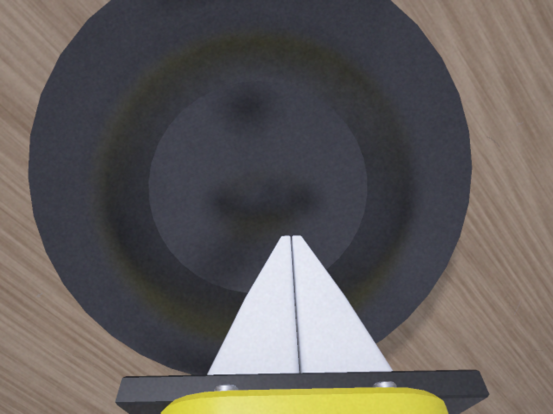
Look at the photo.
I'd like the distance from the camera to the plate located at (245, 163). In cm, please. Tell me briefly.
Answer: The depth is 15.2 cm.
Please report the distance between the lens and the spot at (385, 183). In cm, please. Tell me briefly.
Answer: It's 15.7 cm away.
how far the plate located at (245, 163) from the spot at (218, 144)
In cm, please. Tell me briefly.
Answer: About 1.6 cm.
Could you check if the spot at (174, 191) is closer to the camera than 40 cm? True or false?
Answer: True.
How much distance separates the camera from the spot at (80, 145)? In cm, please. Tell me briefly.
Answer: I'd say 13.2 cm.
